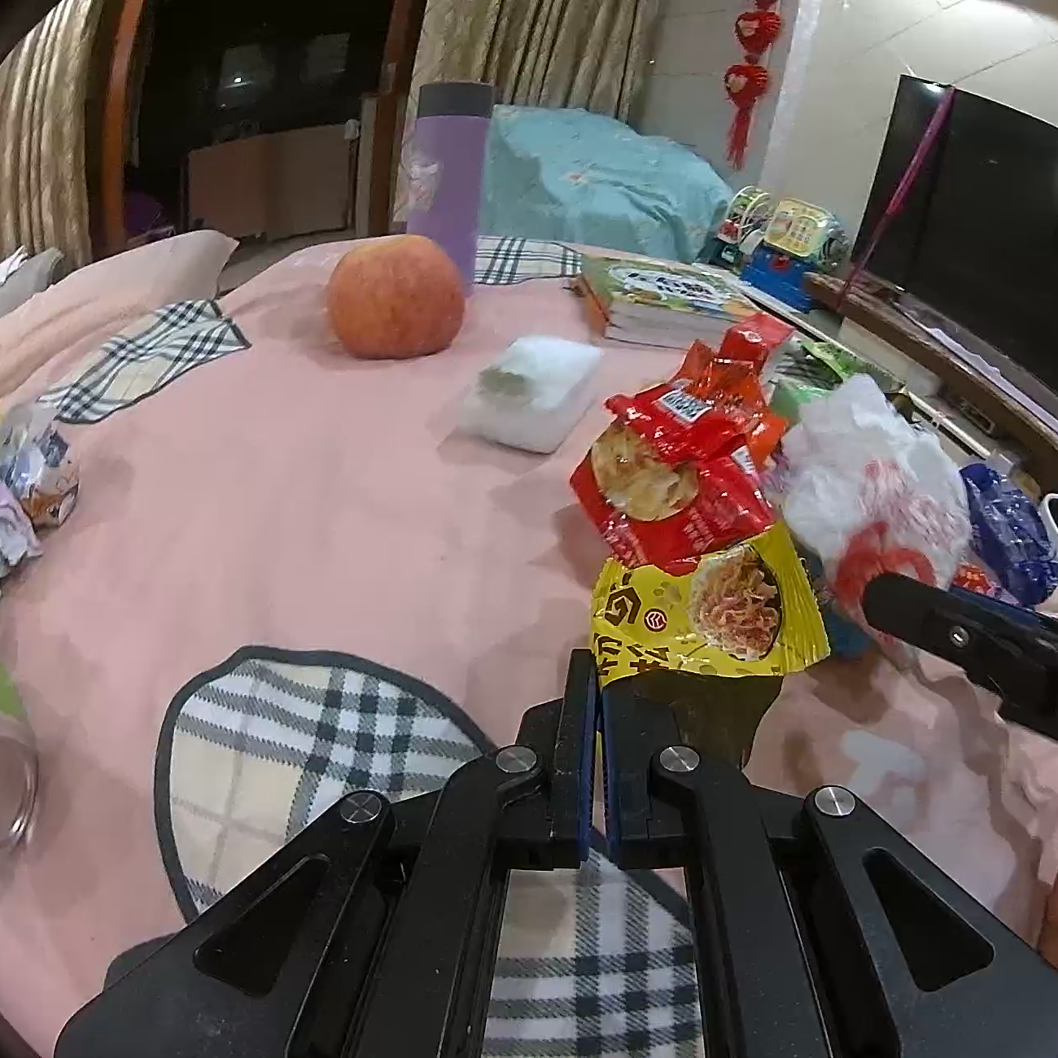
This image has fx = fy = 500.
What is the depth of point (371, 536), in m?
0.180
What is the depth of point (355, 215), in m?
2.665
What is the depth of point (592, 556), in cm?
19.4
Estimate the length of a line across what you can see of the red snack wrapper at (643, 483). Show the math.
True size ≈ 6.6 cm
Endpoints: (585, 510), (742, 440)
Size in the image = √((742 - 585)² + (510 - 440)²) = 172 px
